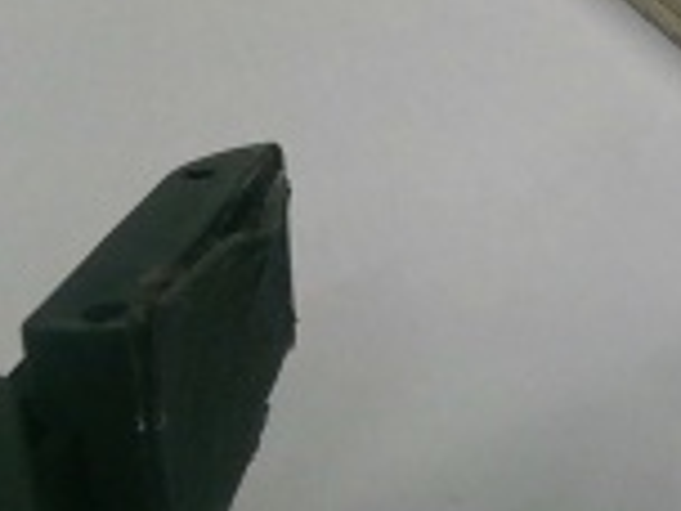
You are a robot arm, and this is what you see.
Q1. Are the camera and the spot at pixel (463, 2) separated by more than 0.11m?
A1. yes

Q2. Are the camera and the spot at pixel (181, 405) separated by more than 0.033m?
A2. yes

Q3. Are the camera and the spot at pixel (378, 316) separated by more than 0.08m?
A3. yes

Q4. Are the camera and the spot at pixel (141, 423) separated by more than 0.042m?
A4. yes

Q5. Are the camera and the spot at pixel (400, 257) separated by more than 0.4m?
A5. no

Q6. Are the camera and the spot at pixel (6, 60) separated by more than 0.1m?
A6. yes

